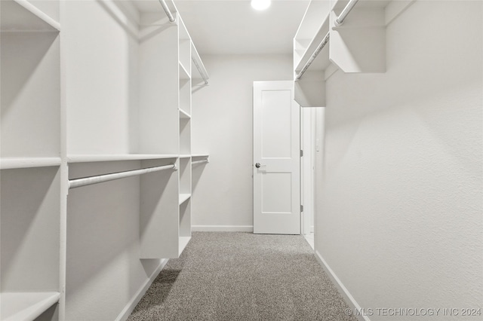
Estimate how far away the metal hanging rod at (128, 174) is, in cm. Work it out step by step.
Endpoints: (68, 184), (176, 165)
Real span ~ 39.3 cm
Span in the image = sqrt((176 - 68)**2 + (184 - 165)**2) = 110 px
Focal length ~ 250 px
Depth = focal length * real span / span in the image = 250 * 39.3 / 110 = 89.3 cm
